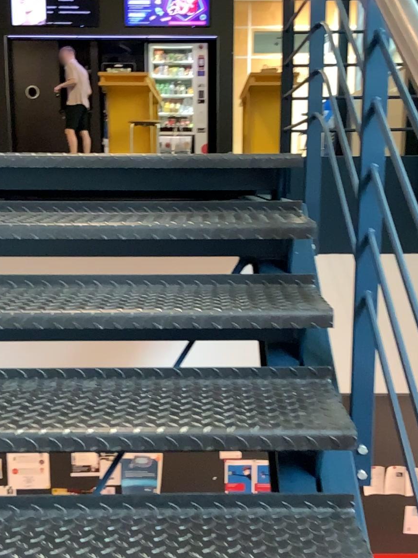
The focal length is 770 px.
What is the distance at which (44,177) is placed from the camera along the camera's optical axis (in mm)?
2318

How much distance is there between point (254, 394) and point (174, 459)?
1.12 feet

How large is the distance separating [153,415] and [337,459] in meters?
0.38

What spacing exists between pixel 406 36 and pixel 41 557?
0.99 metres

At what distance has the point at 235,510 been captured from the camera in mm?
1458

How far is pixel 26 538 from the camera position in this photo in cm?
135

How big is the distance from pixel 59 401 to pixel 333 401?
1.87ft

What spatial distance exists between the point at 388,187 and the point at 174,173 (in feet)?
2.95

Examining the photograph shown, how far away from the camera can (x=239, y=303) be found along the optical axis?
1757 millimetres

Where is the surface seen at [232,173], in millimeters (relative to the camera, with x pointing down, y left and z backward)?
(-316, -71, -2335)

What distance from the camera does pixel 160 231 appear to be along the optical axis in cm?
211

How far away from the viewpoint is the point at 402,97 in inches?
61.7

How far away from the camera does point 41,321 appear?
1.76 m

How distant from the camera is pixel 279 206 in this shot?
2236 millimetres

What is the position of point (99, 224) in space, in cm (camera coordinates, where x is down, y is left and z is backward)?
(-15, 31, -215)

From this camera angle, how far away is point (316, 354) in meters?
1.82

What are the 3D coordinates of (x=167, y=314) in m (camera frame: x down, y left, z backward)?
(0.08, 0.09, -1.74)
